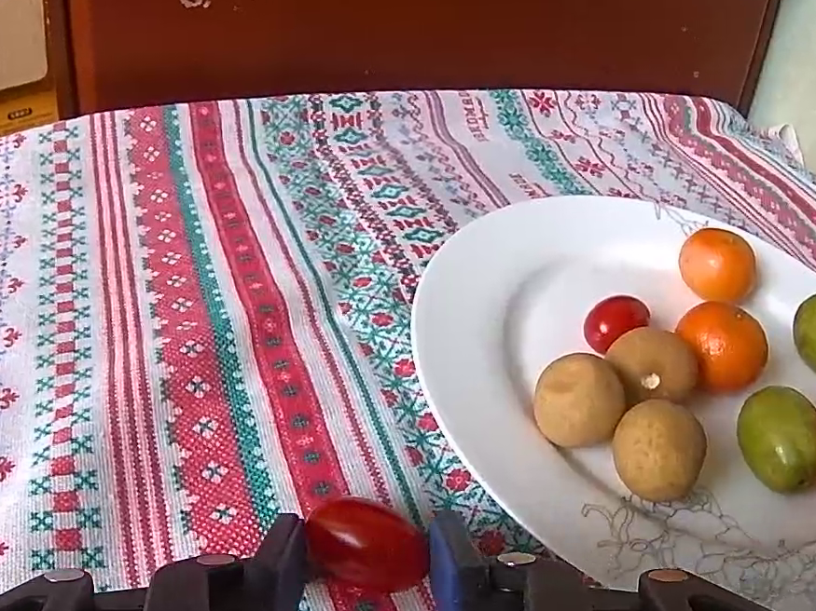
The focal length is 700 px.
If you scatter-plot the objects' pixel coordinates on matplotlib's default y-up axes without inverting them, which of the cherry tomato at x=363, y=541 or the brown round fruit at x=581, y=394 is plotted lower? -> the brown round fruit
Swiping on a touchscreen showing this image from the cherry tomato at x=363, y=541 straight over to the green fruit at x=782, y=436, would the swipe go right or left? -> right
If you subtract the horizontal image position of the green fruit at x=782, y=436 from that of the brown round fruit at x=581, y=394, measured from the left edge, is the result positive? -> no
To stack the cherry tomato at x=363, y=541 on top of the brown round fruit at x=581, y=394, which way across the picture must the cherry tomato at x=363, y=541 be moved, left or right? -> right
